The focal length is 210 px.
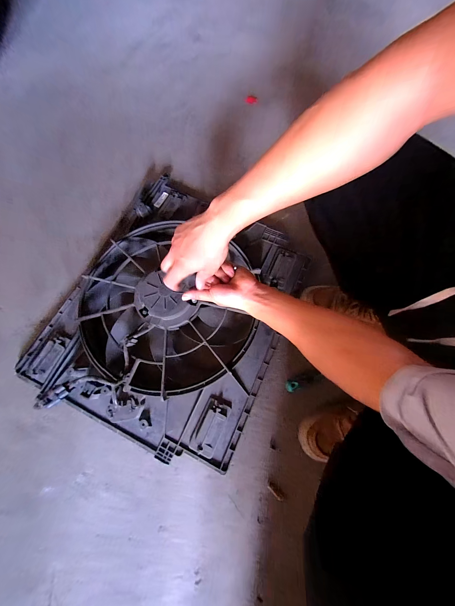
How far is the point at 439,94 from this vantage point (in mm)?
183

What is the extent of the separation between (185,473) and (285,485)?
23.2 centimetres

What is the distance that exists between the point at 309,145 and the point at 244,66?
1.301 metres

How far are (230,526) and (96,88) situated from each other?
1.613 m

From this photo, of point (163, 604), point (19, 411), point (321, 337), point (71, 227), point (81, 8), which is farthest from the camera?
point (81, 8)

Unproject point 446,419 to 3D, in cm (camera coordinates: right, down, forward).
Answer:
(19.4, 10.3, 18.6)

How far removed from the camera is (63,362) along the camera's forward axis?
0.533 metres

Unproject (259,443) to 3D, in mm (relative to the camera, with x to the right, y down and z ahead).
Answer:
(77, 341, 511)

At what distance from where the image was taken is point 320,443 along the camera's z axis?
18.38 inches

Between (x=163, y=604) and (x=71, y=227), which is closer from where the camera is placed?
(x=163, y=604)

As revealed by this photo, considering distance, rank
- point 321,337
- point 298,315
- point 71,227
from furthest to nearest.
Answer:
point 71,227, point 298,315, point 321,337

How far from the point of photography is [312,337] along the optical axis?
31.3 cm

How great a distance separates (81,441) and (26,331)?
342mm

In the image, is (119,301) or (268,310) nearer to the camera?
(268,310)

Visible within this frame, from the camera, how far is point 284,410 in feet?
1.742

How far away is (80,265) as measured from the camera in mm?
662

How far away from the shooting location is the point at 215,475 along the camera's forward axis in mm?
495

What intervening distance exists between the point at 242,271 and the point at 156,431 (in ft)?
1.393

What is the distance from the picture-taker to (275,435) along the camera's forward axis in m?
0.514

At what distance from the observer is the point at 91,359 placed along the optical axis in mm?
522

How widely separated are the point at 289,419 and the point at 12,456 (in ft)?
2.212

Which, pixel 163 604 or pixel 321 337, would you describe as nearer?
pixel 321 337

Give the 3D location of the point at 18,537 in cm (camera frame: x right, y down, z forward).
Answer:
(-46.5, 52.2, 46.9)
